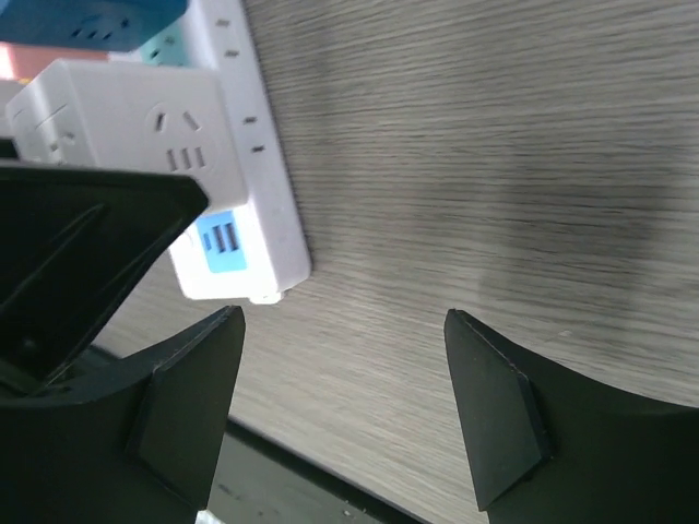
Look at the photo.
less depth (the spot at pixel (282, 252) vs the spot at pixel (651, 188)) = spot at pixel (651, 188)
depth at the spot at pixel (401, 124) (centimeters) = 17
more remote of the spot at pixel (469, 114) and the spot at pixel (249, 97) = spot at pixel (249, 97)
